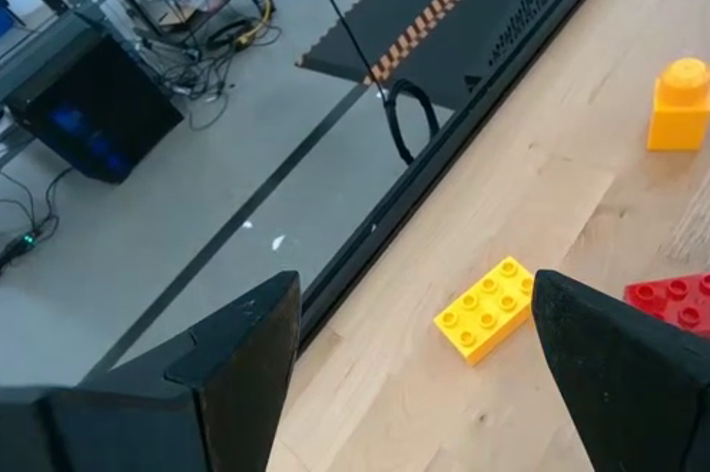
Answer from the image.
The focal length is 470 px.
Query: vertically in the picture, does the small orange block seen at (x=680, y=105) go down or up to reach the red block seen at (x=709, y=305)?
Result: down
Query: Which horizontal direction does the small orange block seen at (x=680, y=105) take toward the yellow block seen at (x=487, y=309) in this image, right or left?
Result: left
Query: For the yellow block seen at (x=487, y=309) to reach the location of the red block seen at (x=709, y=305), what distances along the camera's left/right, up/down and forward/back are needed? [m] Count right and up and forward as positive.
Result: (+0.105, +0.010, -0.040)
